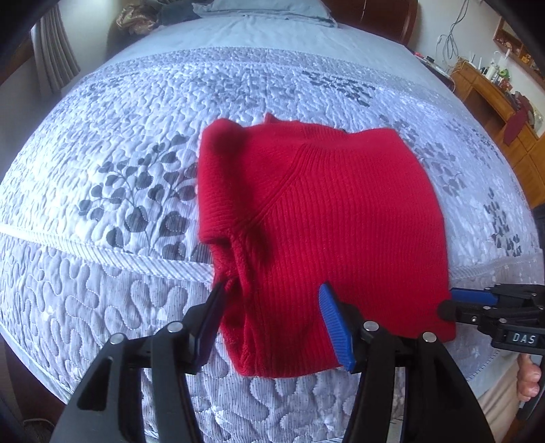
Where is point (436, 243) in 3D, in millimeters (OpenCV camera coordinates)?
(158, 11, 155)

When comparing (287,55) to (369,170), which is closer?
(369,170)

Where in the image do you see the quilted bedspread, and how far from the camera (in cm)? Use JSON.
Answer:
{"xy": [102, 142], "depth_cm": 21.7}

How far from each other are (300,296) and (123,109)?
0.416 meters

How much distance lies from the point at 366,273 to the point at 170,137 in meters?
0.271

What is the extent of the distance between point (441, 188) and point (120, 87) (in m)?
0.676

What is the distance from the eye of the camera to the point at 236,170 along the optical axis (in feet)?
0.565

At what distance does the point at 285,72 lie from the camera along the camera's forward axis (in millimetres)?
376

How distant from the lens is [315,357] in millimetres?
121

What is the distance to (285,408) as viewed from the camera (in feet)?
0.385

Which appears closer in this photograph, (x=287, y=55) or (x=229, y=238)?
(x=229, y=238)

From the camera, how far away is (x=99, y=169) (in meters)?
0.191

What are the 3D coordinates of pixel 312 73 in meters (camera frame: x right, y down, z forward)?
(0.098, -0.382, 0.391)

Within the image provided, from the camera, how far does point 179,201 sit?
18.8 centimetres

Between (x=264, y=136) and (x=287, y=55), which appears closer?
(x=264, y=136)

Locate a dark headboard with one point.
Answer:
(374, 13)

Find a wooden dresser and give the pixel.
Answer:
(503, 112)

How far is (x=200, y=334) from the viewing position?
0.073m

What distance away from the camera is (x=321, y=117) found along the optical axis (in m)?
0.293

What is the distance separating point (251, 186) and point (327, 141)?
0.118m

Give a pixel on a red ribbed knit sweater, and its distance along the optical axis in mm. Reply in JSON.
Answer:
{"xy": [326, 218], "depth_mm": 153}
